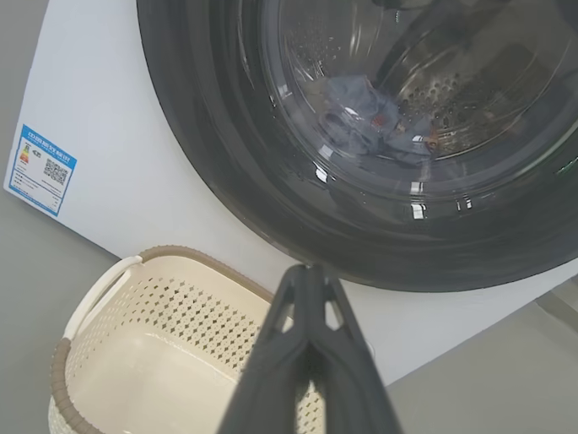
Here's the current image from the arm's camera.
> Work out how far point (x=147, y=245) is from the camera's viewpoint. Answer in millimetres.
552 millimetres.
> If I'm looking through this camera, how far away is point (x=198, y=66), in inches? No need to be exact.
15 inches.
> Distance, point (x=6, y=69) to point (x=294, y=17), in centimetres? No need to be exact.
58 centimetres.
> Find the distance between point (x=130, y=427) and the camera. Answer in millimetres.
471 millimetres.
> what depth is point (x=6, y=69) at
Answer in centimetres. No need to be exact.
72 centimetres.
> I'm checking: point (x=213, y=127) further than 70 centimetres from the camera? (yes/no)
No.
